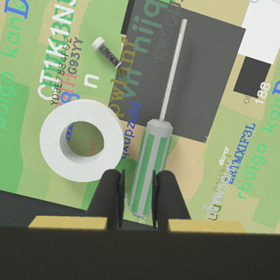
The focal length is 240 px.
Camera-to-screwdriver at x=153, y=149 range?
Roughly 17.6 cm
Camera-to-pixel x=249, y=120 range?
Roughly 19.5 cm
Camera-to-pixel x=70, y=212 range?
Roughly 20.8 cm
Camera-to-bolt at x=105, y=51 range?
Roughly 17.1 cm
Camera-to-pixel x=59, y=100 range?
Roughly 18.4 cm
